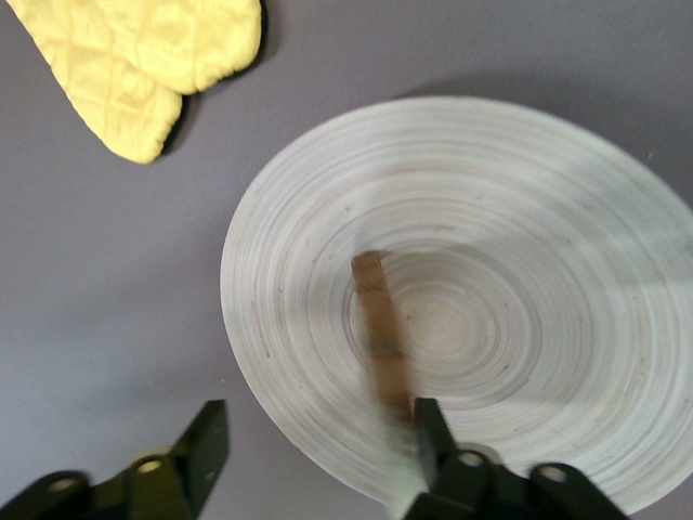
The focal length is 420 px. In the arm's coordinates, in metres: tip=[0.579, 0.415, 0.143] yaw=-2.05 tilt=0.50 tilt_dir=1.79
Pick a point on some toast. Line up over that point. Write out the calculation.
Toast: pixel (379, 320)
Spot straight below the gripper: (368, 337)
Gap right in the picture ≈ 0.003 m
Gap up in the picture ≈ 0.006 m
Picture right, in the arm's axes = (cos(yaw), sin(yaw)) = (cos(-2.05), sin(-2.05)) = (-0.461, -0.887)
Picture up, in the arm's axes = (-sin(yaw), cos(yaw)) = (0.887, -0.461)
Move = gap right × picture right + gap up × picture up = 0.003 × (-0.461, -0.887) + 0.006 × (0.887, -0.461) = (0.004, -0.005) m
New position = tip + move = (0.579, 0.415) + (0.004, -0.005) = (0.583, 0.410) m
Distance to move = √(0.004² + (-0.005)²) = 0.006 m
Lined up before moving (within 0.02 m)? 0.006 < 0.02, so yes
